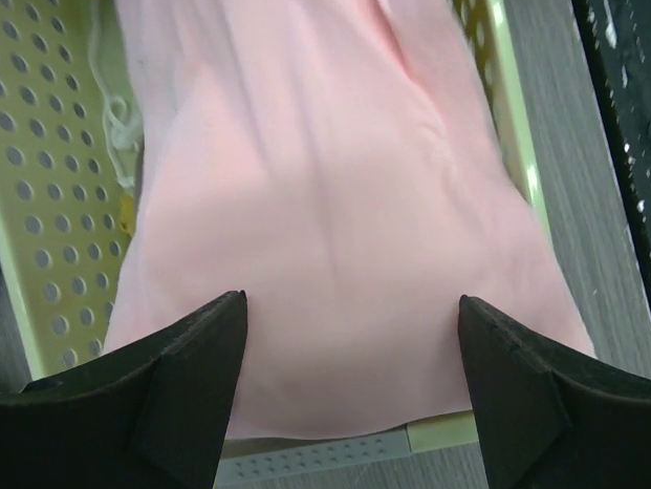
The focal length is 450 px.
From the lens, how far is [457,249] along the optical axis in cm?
14.9

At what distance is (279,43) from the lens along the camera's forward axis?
0.160 meters

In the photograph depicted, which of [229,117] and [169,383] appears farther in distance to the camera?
[229,117]

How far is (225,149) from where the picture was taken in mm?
159

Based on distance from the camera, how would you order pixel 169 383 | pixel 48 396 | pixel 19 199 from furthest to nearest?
pixel 19 199
pixel 169 383
pixel 48 396

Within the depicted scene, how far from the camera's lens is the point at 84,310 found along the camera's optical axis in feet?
0.709

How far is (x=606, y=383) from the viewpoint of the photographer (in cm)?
7.2

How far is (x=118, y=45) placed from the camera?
0.257 metres

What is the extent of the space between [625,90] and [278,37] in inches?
7.13

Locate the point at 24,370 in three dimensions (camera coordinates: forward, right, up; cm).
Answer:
(28.9, -18.4, -7.7)

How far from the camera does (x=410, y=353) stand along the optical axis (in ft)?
0.493

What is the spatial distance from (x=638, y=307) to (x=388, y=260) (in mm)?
167

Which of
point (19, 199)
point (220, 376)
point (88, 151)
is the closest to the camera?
point (220, 376)

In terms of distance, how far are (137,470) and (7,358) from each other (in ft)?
0.880

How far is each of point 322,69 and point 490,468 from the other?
0.133m

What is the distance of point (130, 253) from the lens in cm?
16.5

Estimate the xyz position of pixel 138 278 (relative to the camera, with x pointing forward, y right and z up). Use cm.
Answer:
(15.9, -6.3, -1.2)

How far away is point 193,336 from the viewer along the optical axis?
0.347 ft

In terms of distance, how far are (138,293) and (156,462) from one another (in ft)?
0.274

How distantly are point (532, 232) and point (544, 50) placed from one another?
12.8 centimetres

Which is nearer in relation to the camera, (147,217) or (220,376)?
(220,376)

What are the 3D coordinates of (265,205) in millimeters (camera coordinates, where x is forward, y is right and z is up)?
(155, -20, 13)

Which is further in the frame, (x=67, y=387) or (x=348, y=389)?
(x=348, y=389)
